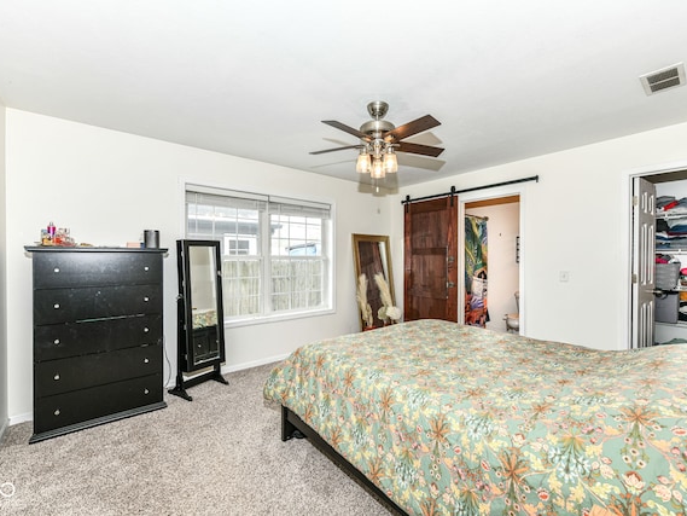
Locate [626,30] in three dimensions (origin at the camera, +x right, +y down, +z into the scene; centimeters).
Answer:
(144, -116, 169)

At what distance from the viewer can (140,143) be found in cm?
328

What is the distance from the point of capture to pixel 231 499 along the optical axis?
6.08 ft

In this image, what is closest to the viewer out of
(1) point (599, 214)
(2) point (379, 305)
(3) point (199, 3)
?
(3) point (199, 3)

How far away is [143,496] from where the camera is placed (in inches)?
74.5

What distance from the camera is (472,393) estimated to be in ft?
4.86

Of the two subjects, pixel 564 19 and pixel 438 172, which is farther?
pixel 438 172

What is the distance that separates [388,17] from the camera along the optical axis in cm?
162

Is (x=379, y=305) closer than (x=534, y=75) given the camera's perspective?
No

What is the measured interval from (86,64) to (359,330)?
415 cm

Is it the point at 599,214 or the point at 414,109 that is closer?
the point at 414,109

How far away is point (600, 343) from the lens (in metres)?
3.37

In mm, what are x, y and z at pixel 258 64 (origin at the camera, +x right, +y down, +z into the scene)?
(-502, -1153, 2031)

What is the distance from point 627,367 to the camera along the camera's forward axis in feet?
5.15

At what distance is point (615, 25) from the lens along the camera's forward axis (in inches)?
65.3

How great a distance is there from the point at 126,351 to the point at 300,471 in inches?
69.7

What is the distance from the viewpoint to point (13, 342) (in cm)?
274

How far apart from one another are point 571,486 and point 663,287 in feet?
13.4

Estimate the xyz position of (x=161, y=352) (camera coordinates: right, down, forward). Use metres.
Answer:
(-1.58, 0.82, 2.98)

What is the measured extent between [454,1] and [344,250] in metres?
3.56

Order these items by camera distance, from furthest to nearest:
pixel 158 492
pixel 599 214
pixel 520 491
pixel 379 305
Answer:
pixel 379 305 → pixel 599 214 → pixel 158 492 → pixel 520 491

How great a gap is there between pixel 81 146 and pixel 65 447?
2.38 m

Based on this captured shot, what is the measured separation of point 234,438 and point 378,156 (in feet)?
7.42
